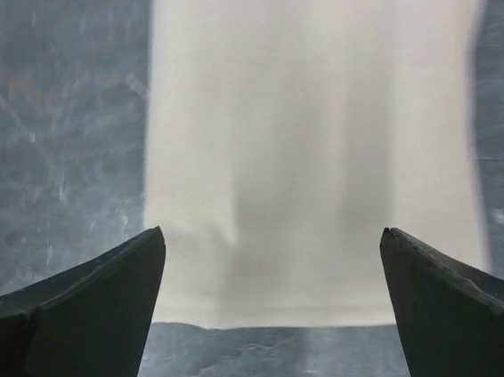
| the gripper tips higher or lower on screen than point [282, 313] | higher |
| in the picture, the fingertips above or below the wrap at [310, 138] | below |
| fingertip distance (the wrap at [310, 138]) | 0.12 m |
